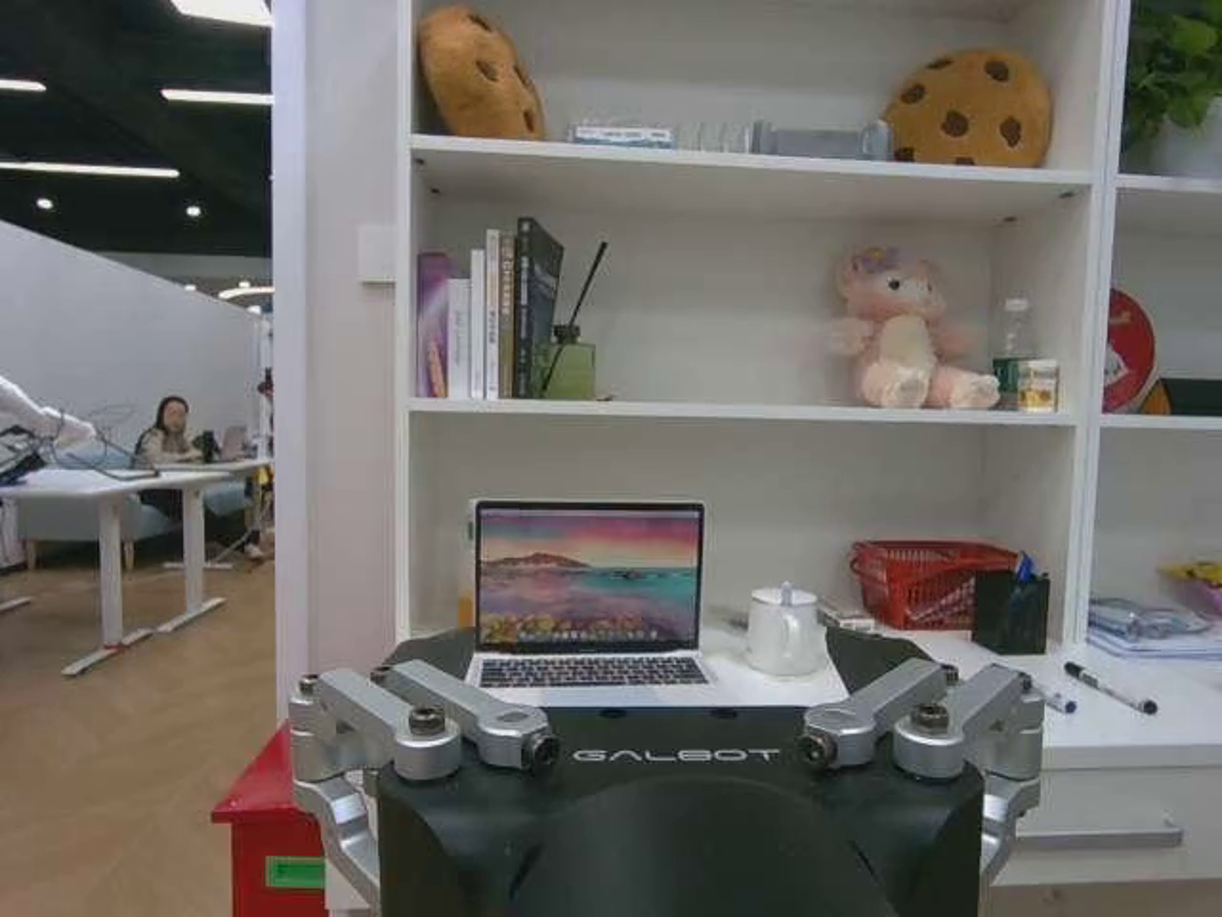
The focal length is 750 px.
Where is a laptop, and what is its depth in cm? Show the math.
Pixel: (587, 587)
Opposite edges: (476, 603), (699, 603)
Size in the image = 699 - 476 = 223 px
Real size: about 29.4 cm
Depth = focal length * real size / size in the image = 750 * 29.4 / 223 = 98.9 cm
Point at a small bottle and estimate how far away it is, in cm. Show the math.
Pixel: (569, 383)
Opposite edges: (545, 362), (594, 362)
Size in the image = 594 - 545 = 49 px
Real size: about 7.5 cm
Depth = focal length * real size / size in the image = 750 * 7.5 / 49 = 114.8 cm
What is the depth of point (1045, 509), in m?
1.166
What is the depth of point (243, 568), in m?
4.854
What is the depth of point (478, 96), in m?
0.992
